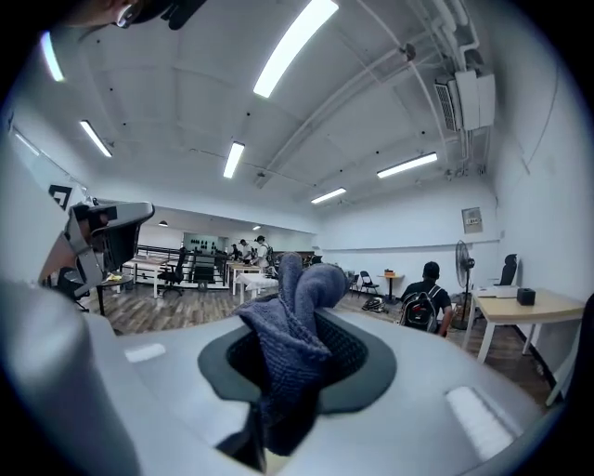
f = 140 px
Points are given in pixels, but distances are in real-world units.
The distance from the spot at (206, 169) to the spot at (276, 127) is 255 centimeters.
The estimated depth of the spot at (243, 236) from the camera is 608 centimeters.
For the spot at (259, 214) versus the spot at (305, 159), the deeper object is the spot at (259, 214).
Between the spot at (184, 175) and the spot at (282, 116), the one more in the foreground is the spot at (282, 116).
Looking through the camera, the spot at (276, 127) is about 236 centimeters away.
